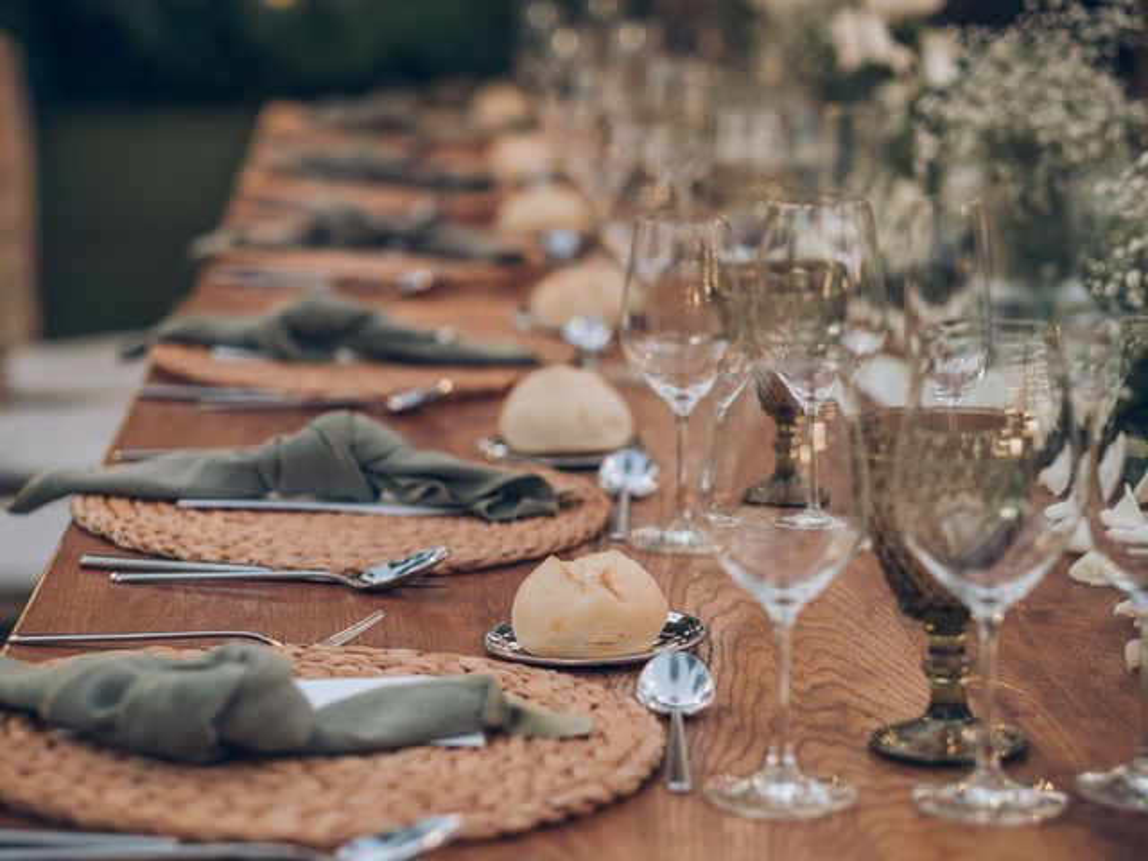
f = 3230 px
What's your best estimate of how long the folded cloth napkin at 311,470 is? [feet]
Roughly 1.1 feet at its longest.

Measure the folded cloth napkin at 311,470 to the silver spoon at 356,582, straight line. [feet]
0.6 feet or so.

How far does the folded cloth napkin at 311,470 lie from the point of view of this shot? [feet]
Looks like 7.1 feet.

